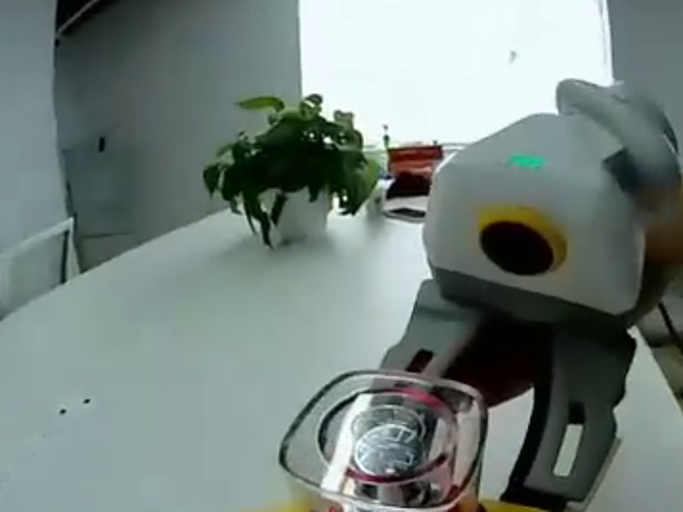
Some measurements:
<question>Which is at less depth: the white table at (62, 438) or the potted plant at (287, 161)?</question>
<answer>The white table</answer>
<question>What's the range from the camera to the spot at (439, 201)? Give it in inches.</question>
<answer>4.7 inches</answer>
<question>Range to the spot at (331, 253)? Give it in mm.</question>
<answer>798 millimeters</answer>
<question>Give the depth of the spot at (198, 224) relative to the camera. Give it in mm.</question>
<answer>1301 millimeters</answer>
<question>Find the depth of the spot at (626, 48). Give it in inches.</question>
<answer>64.5 inches</answer>
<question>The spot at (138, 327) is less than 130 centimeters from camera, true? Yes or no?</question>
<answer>Yes</answer>
